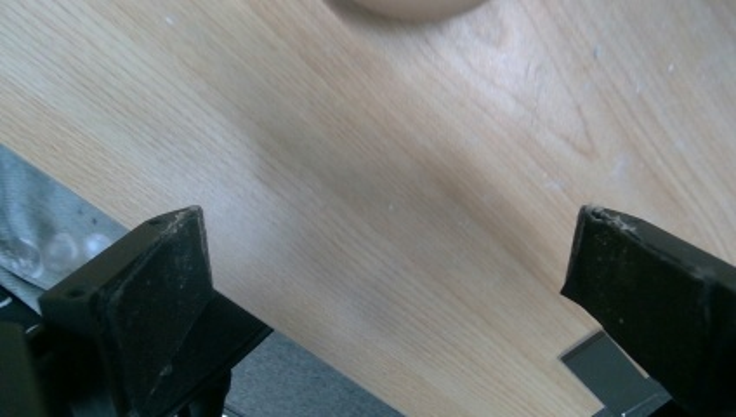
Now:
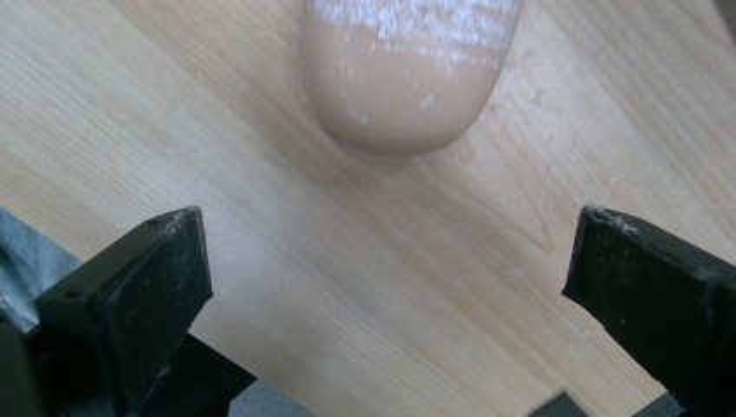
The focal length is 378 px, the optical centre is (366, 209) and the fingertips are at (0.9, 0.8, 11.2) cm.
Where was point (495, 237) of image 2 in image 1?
[529, 141]
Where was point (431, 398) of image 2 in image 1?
[452, 339]
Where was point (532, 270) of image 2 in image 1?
[570, 183]
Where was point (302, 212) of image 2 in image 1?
[304, 111]
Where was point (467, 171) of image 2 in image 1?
[497, 53]
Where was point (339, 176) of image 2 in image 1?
[346, 62]
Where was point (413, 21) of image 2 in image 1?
out of view
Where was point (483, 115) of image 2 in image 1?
out of view
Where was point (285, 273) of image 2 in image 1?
[286, 190]
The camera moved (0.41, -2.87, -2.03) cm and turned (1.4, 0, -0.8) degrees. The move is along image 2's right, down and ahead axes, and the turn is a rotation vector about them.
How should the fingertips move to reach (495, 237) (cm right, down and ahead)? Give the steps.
In image 1: (529, 141)
Lens distortion: small
Corrected for the turn = (529, 141) rotated by (-1.4, 0, 0.8) degrees = (529, 153)
Disparity in y = 153 − 237 = -84 px
Pixels from centre = 153 − 209 = -56 px
Depth = (focal length × move down − pixels from centre × move ahead) / disparity = (378 × (-2.87) − (-56) × (-2.03)) / (-84) = (-1084.86 − 113.68) / (-84) = -1198.54 / (-84) = 14.3 cm
Right of the camera = (x − centre x) × depth / focal length = (495 − 366) × 14.3 / 378 = 4.9 cm
Down from the camera = (y − centre y) × depth / focal length = (237 − 209) × 14.3 / 378 = 1.1 cm
Offset = (right, down, depth) − fingertips = (4.9, 1.1, 14.3) − (0.9, 0.8, 11.2) = (4.0, 0.3, 3.1) cm
Would the fingertips close on that exact spot? no
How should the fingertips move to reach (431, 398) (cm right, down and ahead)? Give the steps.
In image 1: (452, 339)
Lens distortion: small
Corrected for the turn = (452, 339) rotated by (-1.4, 0, 0.8) degrees = (451, 351)
Disparity in y = 351 − 398 = -47 px
Pixels from centre = 351 − 209 = 142 px
Depth = (focal length × move down − pixels from centre × move ahead) / disparity = (378 × (-2.87) − 142 × (-2.03)) / (-47) = (-1084.86 − (-288.26)) / (-47) = -796.6 / (-47) = 16.9 cm
Right of the camera = (x − centre x) × depth / focal length = (431 − 366) × 16.9 / 378 = 2.9 cm
Down from the camera = (y − centre y) × depth / focal length = (398 − 209) × 16.9 / 378 = 8.4 cm
Offset = (right, down, depth) − fingertips = (2.9, 8.4, 16.9) − (0.9, 0.8, 11.2) = (2.0, 7.6, 5.7) cm
Would the fingertips close on that exact spot? no
